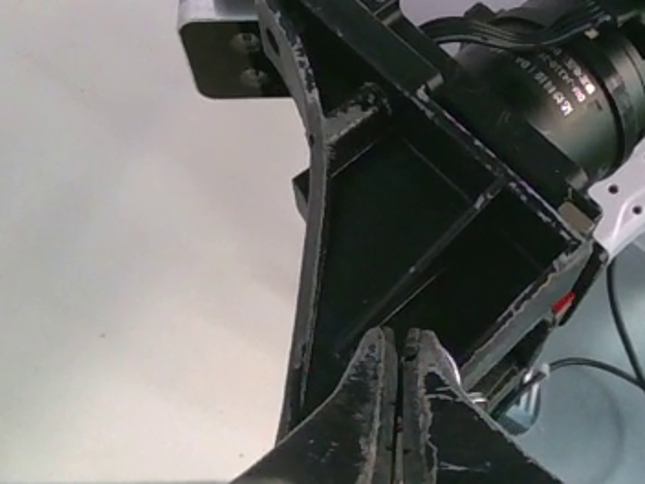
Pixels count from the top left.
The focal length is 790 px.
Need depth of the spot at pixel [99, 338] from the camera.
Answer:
The camera is 17.9 in from the spot at pixel [99, 338].
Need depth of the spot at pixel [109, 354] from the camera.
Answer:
The camera is 17.8 in from the spot at pixel [109, 354].
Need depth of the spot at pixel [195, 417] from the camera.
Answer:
The camera is 17.9 in from the spot at pixel [195, 417].
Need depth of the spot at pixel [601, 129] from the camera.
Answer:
The camera is 8.3 in from the spot at pixel [601, 129].
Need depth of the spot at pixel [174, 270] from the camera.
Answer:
The camera is 19.7 in from the spot at pixel [174, 270].
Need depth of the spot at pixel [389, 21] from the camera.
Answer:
The camera is 8.1 in from the spot at pixel [389, 21].
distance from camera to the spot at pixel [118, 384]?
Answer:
The camera is 17.5 in from the spot at pixel [118, 384].
